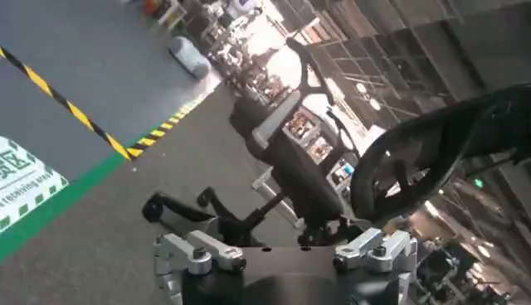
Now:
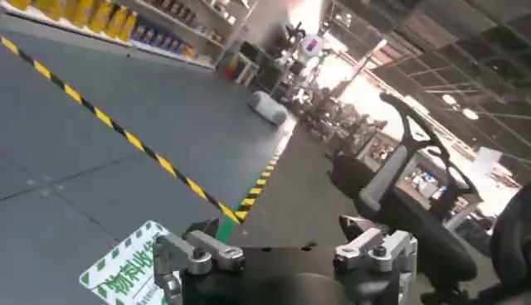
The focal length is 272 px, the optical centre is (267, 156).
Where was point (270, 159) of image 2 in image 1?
[183, 108]
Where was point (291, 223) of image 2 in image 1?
[192, 171]
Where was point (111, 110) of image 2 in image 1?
out of view
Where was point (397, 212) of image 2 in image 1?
[283, 153]
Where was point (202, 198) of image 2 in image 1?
[86, 126]
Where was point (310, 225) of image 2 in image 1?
[213, 177]
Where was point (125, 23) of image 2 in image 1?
out of view
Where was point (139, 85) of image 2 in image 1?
out of view
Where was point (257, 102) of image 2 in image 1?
[179, 48]
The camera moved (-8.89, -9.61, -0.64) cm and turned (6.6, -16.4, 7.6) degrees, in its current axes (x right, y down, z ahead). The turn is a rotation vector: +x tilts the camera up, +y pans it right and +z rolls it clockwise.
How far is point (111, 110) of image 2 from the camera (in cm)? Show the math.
In image 1: out of view, so can't triangulate
Estimated depth ≈ 132.9 cm
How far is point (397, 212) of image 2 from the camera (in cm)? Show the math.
In image 1: (283, 153)
Lens distortion: small
Without the rotation = (283, 153) rotated by (-6.6, 16.4, -7.6) degrees = (366, 178)
Shift in y = 178 − 212 = -34 px
Pixels from centre = 178 − 156 = 22 px
Depth = (focal length × move down − pixels from centre × move ahead) / shift = (272 × (-9.61) − 22 × (-0.64)) / (-34) = (-2613.92 − (-14.08)) / (-34) = -2599.84 / (-34) = 76.5 cm
